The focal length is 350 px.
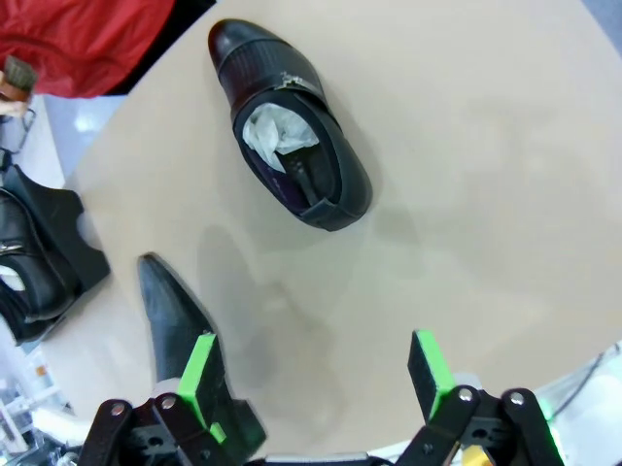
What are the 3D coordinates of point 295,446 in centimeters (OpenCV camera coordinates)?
(-2.0, 28.9, 43.7)

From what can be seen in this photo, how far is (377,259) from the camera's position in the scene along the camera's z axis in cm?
35.7

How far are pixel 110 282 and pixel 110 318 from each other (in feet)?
0.229

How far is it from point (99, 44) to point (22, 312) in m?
0.473

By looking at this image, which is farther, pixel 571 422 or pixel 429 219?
pixel 571 422

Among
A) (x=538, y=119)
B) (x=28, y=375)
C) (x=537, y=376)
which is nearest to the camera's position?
(x=538, y=119)

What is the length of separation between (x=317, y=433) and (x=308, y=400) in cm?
5.5

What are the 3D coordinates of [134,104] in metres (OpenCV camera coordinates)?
(-0.254, -0.197, 0.440)

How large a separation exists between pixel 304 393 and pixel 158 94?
0.440 metres

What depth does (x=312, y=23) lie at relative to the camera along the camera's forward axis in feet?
1.107

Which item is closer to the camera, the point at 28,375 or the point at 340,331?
the point at 340,331

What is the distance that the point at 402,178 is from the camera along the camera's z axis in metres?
0.335

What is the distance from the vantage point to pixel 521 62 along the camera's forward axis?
0.271 m

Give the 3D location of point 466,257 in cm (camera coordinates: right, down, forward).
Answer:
(15.4, 1.7, 32.4)

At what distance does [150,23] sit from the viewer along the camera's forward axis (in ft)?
1.701

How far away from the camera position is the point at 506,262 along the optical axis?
31.0cm

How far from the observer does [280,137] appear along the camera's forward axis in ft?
1.072

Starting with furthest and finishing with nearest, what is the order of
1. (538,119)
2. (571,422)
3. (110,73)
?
1. (110,73)
2. (571,422)
3. (538,119)

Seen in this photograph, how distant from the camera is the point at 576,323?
0.288 metres

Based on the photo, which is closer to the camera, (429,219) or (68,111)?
(429,219)

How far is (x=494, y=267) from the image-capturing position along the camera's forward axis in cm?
31.5

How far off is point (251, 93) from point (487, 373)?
14.46 inches

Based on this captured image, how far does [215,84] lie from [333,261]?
0.255 metres
